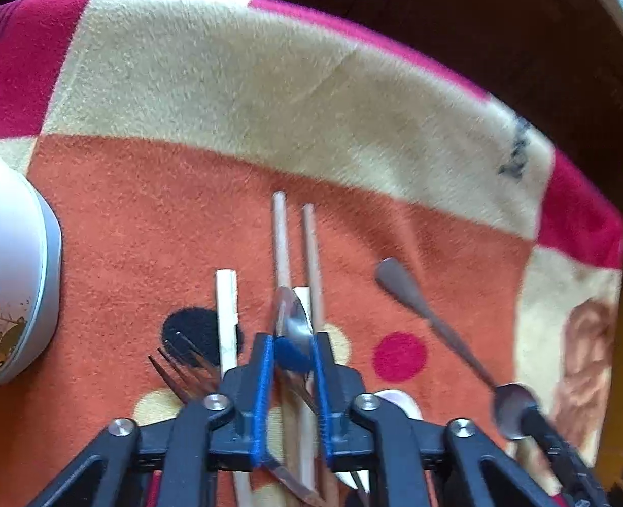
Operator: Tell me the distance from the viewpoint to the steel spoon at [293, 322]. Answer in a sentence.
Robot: In this image, the depth of the steel spoon at [293, 322] is roughly 12.5 centimeters.
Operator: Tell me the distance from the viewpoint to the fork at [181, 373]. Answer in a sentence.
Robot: In this image, the depth of the fork at [181, 373] is roughly 12.1 centimeters.
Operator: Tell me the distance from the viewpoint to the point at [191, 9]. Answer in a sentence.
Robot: In this image, the depth of the point at [191, 9] is roughly 11.7 centimeters.
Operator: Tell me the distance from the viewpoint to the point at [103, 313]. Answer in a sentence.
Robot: In this image, the depth of the point at [103, 313] is roughly 11.5 centimeters.
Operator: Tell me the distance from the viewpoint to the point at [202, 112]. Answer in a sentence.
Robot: In this image, the depth of the point at [202, 112] is roughly 13.7 centimeters.
